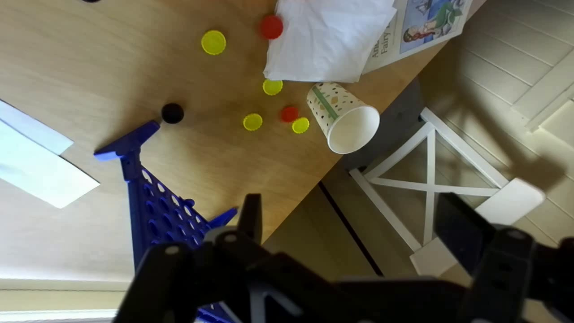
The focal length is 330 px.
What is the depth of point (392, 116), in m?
1.113
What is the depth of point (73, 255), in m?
0.593
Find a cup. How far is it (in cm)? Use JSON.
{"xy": [347, 119], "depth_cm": 51.3}
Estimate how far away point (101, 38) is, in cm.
38.3
